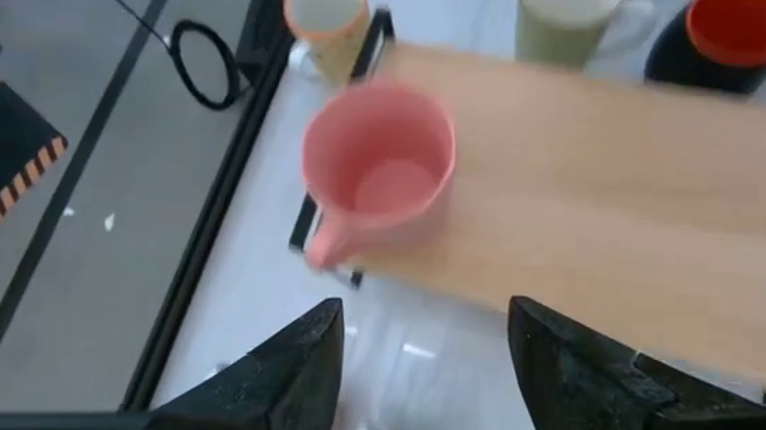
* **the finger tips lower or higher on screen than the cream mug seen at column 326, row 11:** Lower
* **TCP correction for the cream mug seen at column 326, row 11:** Left by 80 mm, then up by 119 mm
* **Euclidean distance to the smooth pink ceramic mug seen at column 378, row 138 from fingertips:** 187 mm
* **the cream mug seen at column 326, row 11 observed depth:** 456 mm
